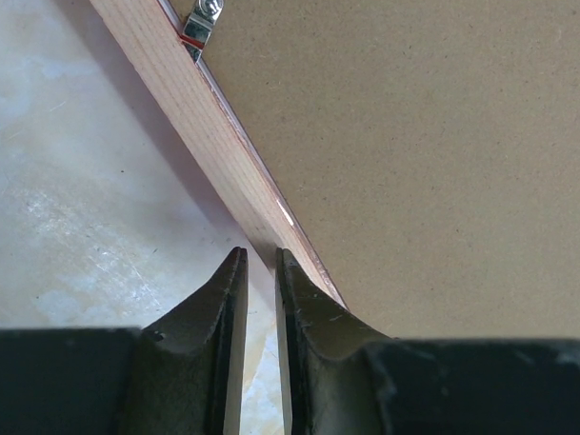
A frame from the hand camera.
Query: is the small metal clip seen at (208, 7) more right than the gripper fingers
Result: No.
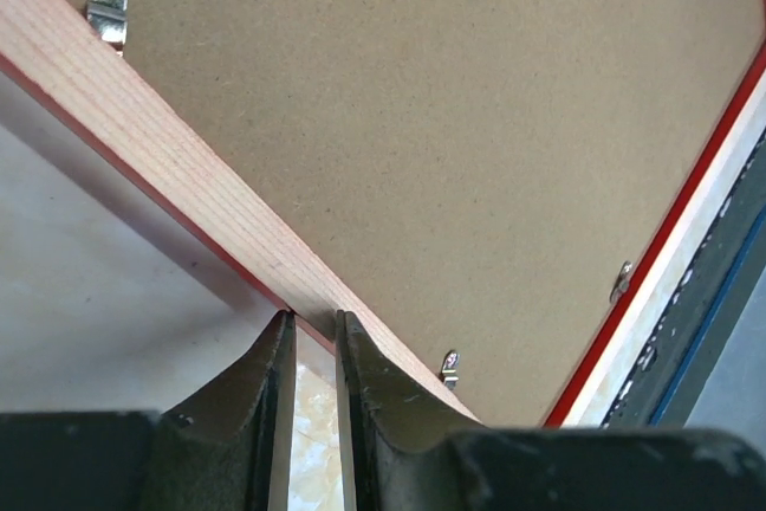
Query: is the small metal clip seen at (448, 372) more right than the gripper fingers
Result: Yes.
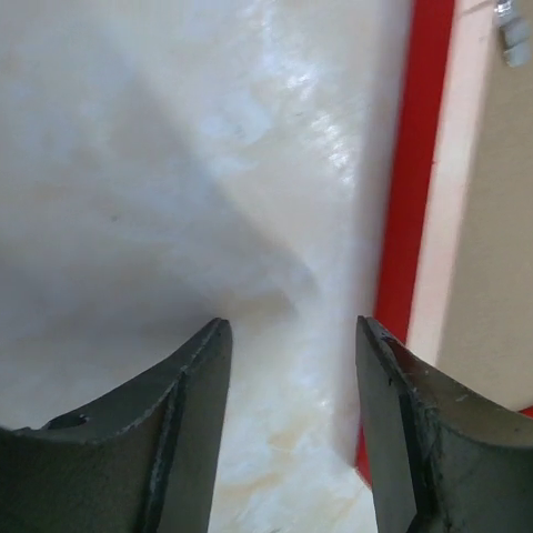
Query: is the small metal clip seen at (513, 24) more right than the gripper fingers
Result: Yes.
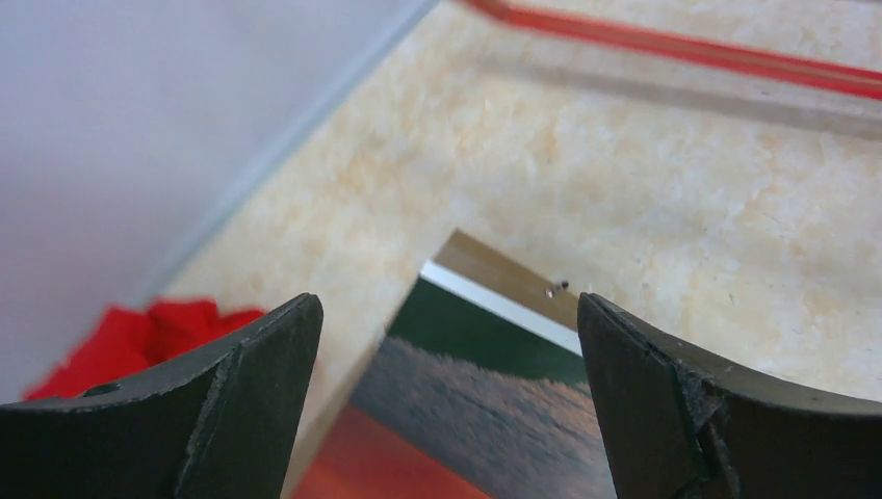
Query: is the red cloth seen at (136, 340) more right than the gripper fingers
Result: No.
